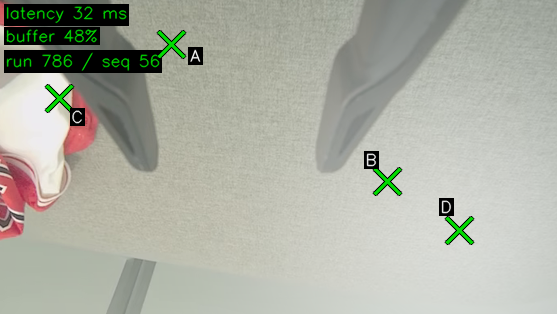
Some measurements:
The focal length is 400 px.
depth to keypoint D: 0.315 m
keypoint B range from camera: 0.279 m
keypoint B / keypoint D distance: 0.086 m
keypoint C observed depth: 0.221 m
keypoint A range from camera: 0.218 m
